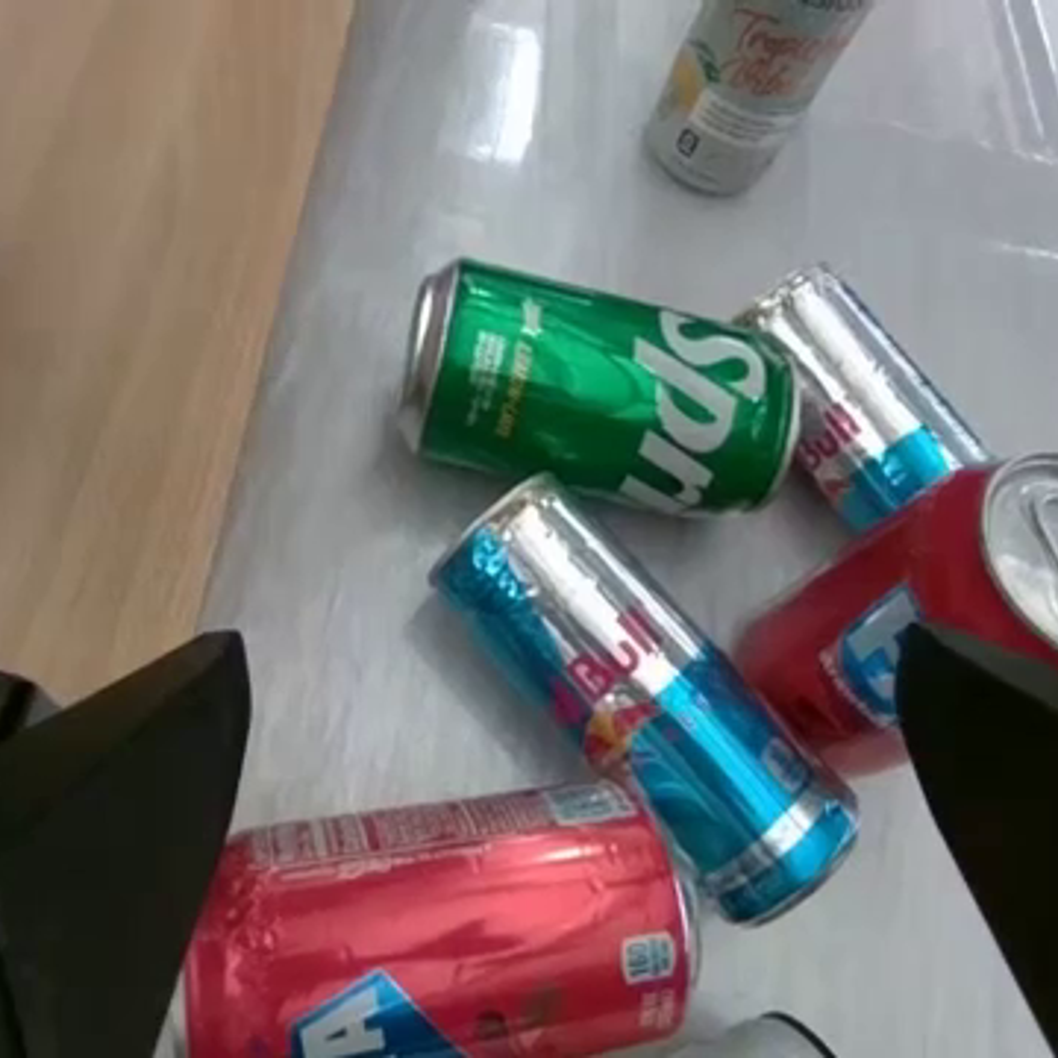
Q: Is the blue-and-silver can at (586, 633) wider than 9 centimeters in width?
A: no
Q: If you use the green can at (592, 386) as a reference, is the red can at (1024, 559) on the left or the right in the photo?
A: right
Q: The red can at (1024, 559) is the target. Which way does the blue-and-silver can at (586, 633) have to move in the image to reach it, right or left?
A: right
